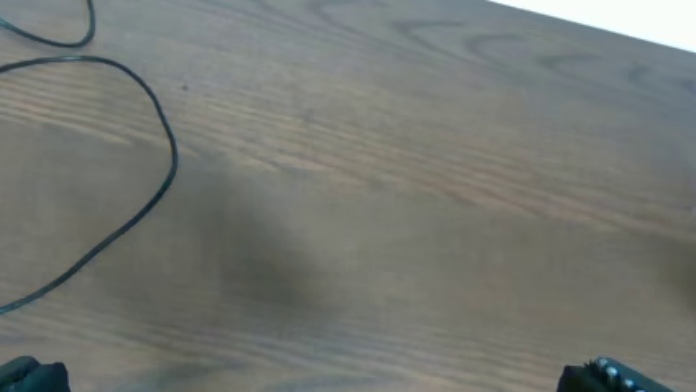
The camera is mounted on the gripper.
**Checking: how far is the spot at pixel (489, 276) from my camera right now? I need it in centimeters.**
49.8 cm

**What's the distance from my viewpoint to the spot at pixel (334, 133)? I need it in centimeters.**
53.9 cm

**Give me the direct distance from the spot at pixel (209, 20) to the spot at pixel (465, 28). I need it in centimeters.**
32.4 cm

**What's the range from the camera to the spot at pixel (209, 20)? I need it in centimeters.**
57.7 cm

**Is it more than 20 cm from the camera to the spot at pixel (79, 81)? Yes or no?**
yes

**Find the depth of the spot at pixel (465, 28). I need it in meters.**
0.694 m

